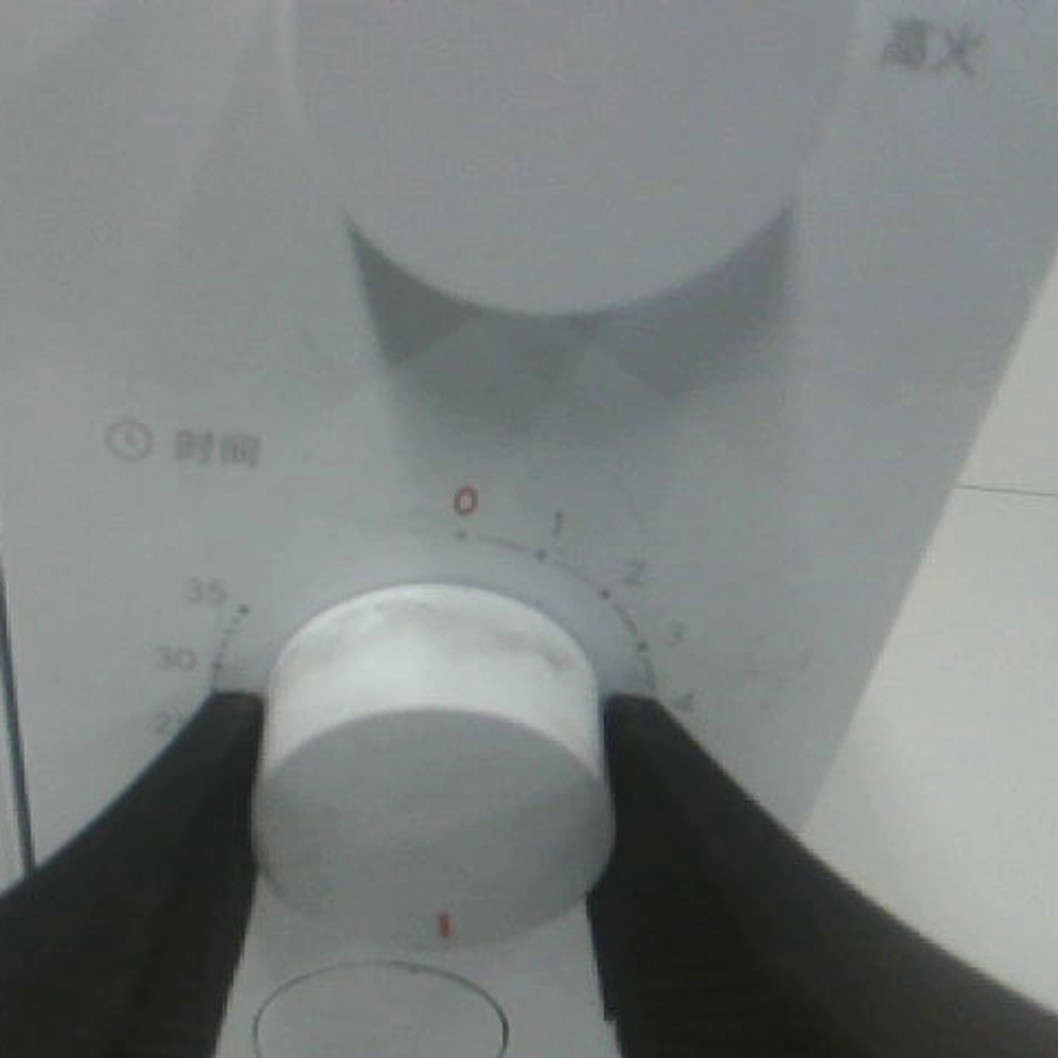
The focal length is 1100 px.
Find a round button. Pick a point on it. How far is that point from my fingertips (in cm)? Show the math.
Where the fingertips would meet: pixel (428, 775), depth: about 12.0 cm
Round button: pixel (382, 1028), depth: about 15.3 cm
Forward = object depth - fingertip depth = 15.3 - 12.0 = 3.3 cm
Right of the fingertips: about -0.6 cm
Down from the fingertips: about 4.3 cm
Straight-line distance = sqrt(forward^2 + right^2 + down^2) = sqrt(3.3^2 + (-0.6)^2 + 4.3^2) = 5.5 cm
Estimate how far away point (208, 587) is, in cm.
11.1
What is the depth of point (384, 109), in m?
0.071
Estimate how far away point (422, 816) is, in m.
0.106
